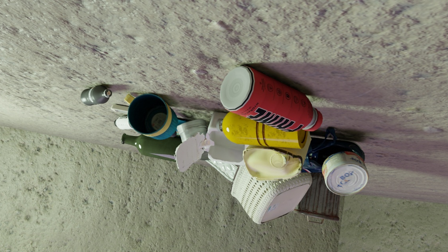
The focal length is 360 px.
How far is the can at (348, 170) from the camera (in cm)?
74.9
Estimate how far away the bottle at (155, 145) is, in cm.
103.5
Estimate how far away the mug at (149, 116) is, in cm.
76.5
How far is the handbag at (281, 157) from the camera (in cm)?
72.4
